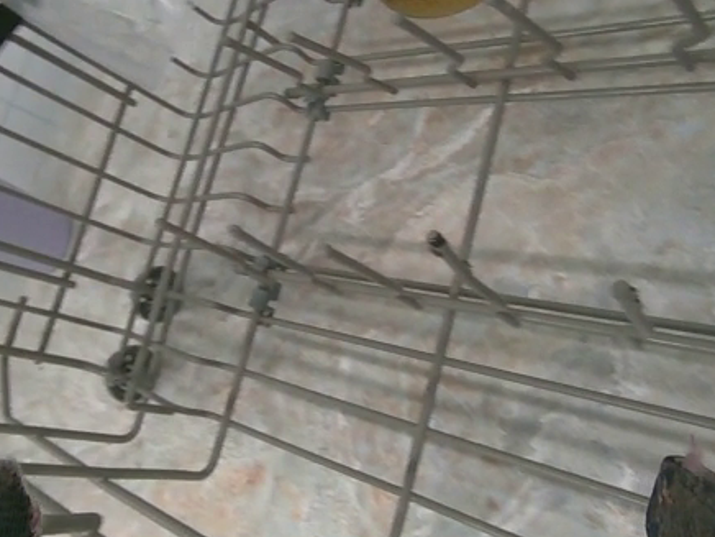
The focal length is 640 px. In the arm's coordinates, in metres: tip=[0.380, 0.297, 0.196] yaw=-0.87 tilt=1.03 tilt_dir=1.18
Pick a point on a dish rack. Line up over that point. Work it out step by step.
Dish rack: at (225, 321)
Spot straight below the gripper: (649, 518)
Error right in the picture ≈ -0.220 m
Error up in the picture ≈ 0.118 m
Picture right, in the arm's axes = (cos(yaw), sin(yaw)) = (cos(-0.87), sin(-0.87)) = (0.645, -0.764)
Picture up, in the arm's axes = (-sin(yaw), cos(yaw)) = (0.764, 0.645)
Move = error right · picture right + error up · picture up = -0.220 · (0.645, -0.764) + 0.118 · (0.764, 0.645) = (-0.052, 0.244) m
Goal = tip + move = (0.380, 0.297) + (-0.052, 0.244) = (0.328, 0.541) m
Length of the move = √((-0.052)² + 0.244²) = 0.249 m
Lined up before moving (within 0.02 m)? 0.249 ≥ 0.02, so no
